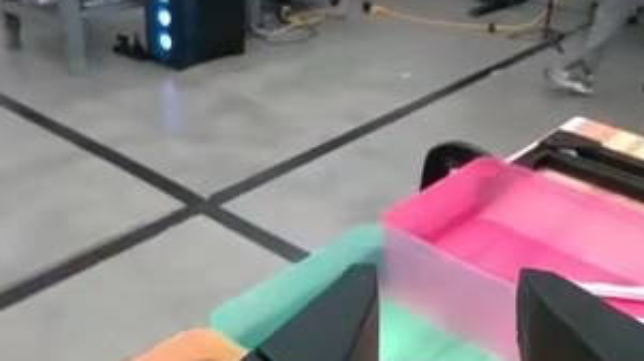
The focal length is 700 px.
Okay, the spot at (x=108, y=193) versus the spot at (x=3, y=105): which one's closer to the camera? It looks like the spot at (x=108, y=193) is nearer.
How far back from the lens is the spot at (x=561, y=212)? About 0.66 metres from the camera.
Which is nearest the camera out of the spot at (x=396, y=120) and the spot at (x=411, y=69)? the spot at (x=396, y=120)
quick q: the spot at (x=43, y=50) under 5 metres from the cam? yes
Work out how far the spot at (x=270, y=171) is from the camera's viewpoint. Close to 2.48 metres.
